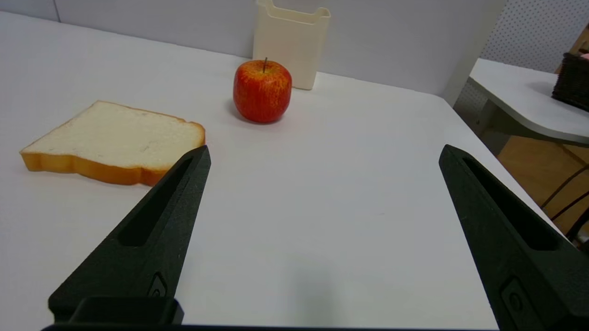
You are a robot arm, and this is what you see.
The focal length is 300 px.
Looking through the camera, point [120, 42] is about 572 mm away.
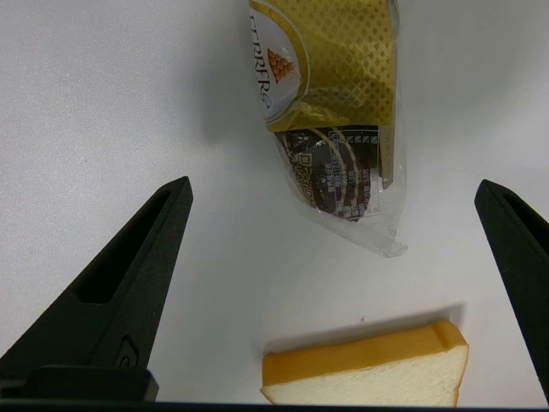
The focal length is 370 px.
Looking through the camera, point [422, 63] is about 139 mm away.
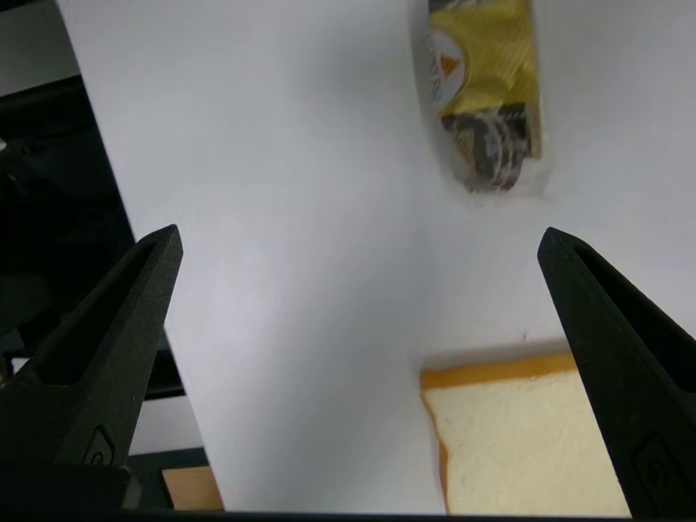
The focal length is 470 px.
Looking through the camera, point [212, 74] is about 227 mm away.
